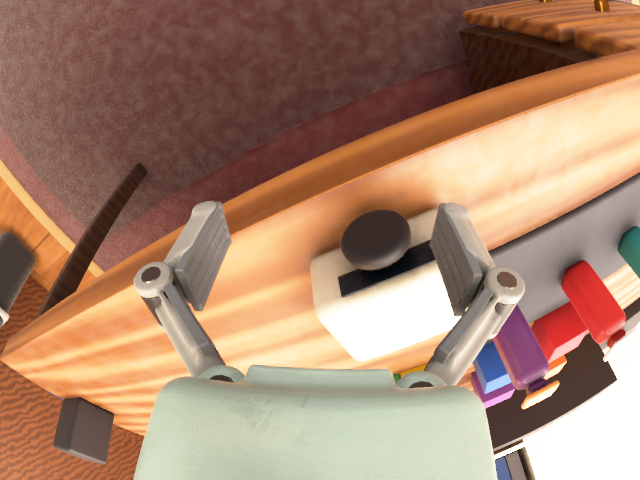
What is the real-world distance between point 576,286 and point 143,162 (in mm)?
1115

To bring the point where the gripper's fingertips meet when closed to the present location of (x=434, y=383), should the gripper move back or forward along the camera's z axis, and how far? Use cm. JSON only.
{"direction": "back", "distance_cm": 7.2}

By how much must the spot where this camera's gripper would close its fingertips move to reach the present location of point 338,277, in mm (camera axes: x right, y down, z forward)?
(7, 30, 43)

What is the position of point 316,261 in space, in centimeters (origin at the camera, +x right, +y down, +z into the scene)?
(-0.2, 1.4, 20.0)

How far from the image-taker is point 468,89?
0.84 m

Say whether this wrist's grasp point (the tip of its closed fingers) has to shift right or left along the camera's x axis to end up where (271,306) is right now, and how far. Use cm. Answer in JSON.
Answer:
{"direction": "left", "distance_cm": 4.4}

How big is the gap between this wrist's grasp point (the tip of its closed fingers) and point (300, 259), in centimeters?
7.9

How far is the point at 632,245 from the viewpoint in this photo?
0.21m

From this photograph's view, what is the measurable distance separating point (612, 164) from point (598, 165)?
25mm

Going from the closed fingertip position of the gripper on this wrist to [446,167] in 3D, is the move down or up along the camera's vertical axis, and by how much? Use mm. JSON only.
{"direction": "up", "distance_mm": 36}

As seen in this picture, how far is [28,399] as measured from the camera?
0.87 m

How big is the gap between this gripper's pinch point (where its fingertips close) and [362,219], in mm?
42

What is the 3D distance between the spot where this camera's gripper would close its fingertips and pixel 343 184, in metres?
0.05

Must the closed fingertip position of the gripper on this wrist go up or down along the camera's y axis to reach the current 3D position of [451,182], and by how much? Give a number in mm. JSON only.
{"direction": "up", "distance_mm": 29}

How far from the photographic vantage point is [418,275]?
160 mm

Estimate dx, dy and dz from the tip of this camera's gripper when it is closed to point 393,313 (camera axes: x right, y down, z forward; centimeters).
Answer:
(4.0, 5.2, 3.9)

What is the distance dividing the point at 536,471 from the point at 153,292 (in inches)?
56.58

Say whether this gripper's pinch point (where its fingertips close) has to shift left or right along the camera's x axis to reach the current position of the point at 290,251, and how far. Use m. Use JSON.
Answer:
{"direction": "left", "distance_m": 0.024}

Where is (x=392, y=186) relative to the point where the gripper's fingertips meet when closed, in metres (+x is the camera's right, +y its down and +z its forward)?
(0.039, -0.024, 0.042)

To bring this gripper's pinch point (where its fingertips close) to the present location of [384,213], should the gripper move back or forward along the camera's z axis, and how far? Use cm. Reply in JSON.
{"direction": "forward", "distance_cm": 3.2}
